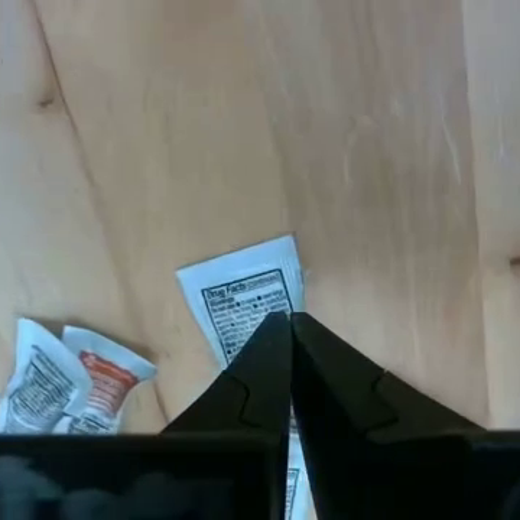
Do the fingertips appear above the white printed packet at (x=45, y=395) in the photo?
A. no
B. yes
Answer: B.
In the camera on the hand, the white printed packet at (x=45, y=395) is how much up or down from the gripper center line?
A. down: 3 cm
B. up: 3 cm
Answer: A.
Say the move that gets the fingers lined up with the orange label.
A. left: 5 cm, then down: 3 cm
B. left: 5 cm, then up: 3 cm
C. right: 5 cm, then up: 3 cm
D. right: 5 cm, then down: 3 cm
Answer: A.
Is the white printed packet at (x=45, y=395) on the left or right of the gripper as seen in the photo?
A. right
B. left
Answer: B.
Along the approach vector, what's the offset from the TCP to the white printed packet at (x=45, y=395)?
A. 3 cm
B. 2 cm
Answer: B.
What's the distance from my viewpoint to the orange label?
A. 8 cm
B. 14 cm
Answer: B.
